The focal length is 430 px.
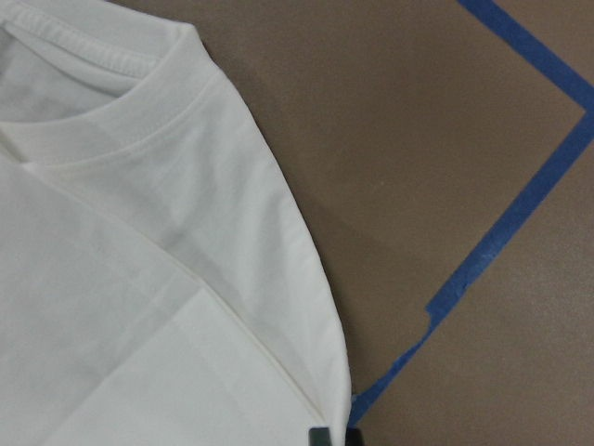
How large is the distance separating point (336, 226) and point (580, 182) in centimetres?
11.1

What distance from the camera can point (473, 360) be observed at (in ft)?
0.643

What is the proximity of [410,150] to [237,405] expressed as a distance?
138 millimetres

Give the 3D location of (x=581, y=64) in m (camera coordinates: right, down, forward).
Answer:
(0.125, -0.069, 0.189)

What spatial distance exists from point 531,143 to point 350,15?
98mm

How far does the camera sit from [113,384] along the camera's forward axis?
0.201 m

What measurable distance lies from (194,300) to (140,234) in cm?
3.9

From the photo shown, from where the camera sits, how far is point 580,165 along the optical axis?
191mm

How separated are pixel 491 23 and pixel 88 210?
7.85 inches

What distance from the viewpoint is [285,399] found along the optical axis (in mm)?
182

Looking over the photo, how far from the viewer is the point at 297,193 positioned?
0.193 metres

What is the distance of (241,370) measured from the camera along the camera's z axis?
19.0cm

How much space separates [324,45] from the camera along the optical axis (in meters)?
0.190

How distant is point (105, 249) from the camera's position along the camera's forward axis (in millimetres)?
199

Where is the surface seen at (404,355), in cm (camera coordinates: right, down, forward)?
(4.8, 6.1, 19.6)

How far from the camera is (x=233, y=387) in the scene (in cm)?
19.2

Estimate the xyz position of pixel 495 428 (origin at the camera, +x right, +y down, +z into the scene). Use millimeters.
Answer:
(91, 96, 198)

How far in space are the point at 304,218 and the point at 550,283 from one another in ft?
0.377
